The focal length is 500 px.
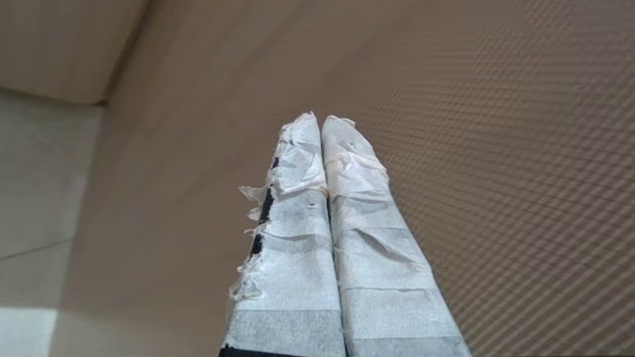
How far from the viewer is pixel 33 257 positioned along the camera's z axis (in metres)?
0.737

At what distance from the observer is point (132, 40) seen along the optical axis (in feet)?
2.153

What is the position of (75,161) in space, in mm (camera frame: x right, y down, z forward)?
(-415, -29, 816)

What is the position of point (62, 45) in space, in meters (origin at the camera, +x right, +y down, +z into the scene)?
(-0.354, -0.184, 0.655)

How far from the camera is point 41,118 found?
80.6 centimetres

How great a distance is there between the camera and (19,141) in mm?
775

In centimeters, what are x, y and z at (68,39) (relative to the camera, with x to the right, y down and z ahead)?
(-33.8, -18.8, 64.1)

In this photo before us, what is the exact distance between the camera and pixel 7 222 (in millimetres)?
731

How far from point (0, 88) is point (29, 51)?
17.4 cm

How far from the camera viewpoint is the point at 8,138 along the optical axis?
0.767 m

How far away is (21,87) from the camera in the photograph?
0.749m

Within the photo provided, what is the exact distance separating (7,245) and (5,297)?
3.03 inches

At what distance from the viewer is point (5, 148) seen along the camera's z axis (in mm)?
760

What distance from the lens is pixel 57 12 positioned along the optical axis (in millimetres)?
589
